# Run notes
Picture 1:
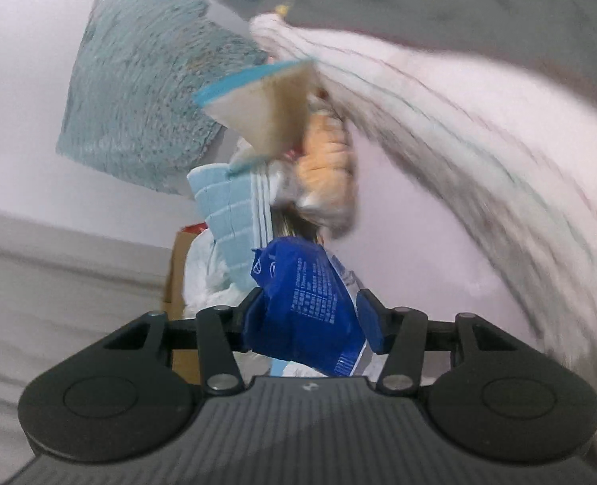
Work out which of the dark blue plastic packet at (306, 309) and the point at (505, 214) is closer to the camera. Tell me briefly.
The point at (505, 214).
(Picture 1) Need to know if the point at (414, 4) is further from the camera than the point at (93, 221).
No
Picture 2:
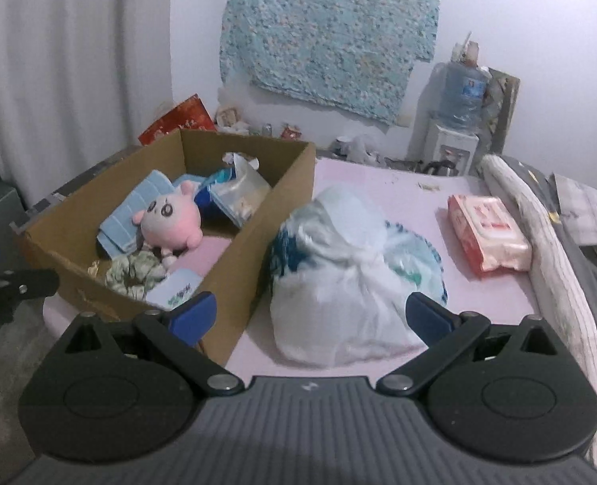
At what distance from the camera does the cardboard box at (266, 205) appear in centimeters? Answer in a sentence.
The depth is 32.1 cm.
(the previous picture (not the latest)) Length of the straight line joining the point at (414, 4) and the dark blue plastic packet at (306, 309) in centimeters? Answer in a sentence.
That's roughly 19.8 cm.
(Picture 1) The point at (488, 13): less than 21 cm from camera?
Yes
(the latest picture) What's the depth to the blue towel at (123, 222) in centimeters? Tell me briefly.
Depth: 39.7 cm.
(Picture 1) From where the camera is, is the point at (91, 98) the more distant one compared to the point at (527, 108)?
Yes
